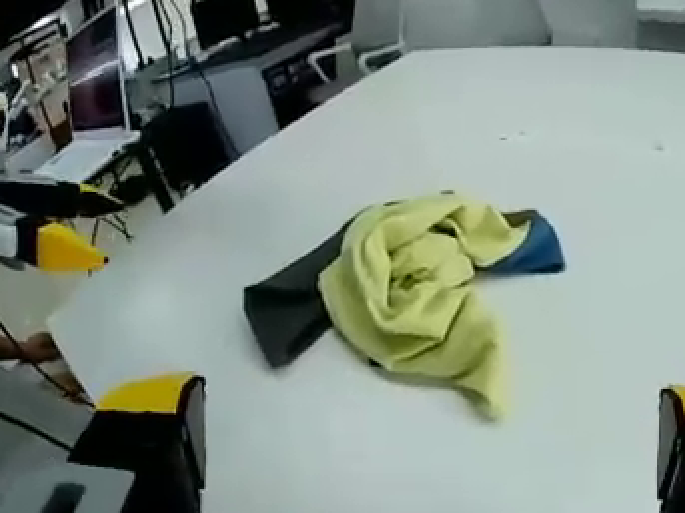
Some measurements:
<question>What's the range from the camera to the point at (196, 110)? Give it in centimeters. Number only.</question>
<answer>245.0</answer>
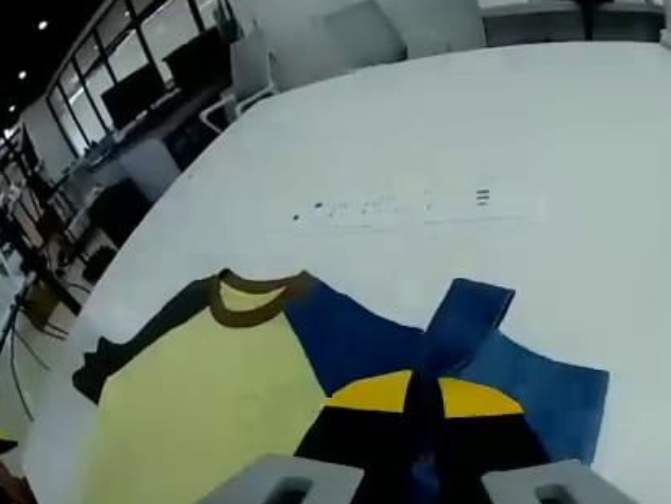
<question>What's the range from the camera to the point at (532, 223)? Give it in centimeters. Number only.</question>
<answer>27.7</answer>
